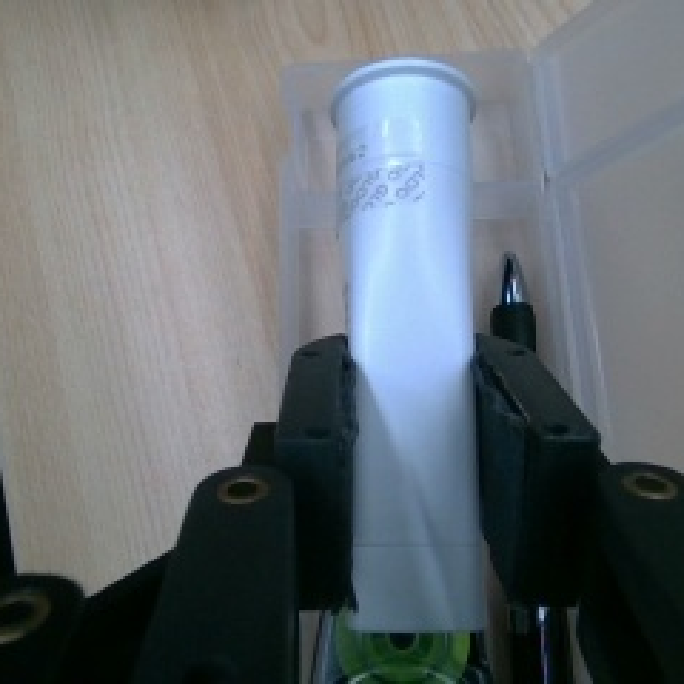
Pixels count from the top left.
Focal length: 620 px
[request] Which way does the black pen at pixel (540, 631) travel if it's shoved inward, toward the photo's middle, left or right?
[reply] left
[request] If you sort the black pen at pixel (540, 631) and the white plastic tube at pixel (403, 98) by x ascending, which is at index 0, the white plastic tube at pixel (403, 98) or the black pen at pixel (540, 631)?
[reply] the white plastic tube
